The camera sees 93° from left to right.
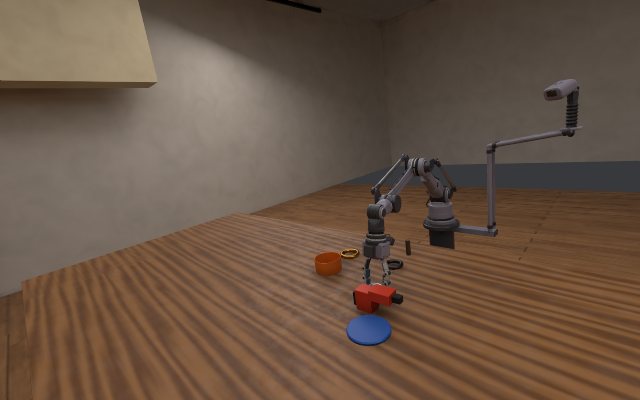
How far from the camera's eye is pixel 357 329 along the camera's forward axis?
836 mm

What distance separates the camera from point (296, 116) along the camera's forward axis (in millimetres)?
6758

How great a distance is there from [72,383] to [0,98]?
445.4 cm

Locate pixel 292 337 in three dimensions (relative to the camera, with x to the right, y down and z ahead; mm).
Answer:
(-78, 389, 855)

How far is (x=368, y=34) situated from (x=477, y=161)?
4.581m

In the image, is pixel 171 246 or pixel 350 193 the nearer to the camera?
pixel 171 246

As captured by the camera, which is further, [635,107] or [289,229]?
[635,107]

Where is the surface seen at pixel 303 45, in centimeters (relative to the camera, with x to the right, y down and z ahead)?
(-37.0, -346.3, 677.9)

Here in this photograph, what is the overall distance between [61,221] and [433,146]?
831.5 cm

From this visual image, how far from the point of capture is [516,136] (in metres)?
7.195

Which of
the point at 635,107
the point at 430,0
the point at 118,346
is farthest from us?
the point at 430,0

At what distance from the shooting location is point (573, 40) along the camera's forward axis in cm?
610.8

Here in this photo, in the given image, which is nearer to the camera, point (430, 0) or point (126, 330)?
point (126, 330)

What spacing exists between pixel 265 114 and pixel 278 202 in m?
1.849

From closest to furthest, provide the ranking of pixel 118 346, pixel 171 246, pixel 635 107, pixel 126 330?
pixel 118 346 → pixel 126 330 → pixel 171 246 → pixel 635 107

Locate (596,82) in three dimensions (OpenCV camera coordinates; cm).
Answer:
(551.6, -234.4, 603.4)

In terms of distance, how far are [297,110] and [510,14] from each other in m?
5.168

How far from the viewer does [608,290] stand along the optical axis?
2.841ft

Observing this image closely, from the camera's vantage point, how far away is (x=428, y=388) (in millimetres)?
636

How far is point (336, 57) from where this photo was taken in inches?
297.98

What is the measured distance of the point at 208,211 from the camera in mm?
5430

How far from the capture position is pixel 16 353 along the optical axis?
96.70 inches

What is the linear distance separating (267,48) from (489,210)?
5.987m
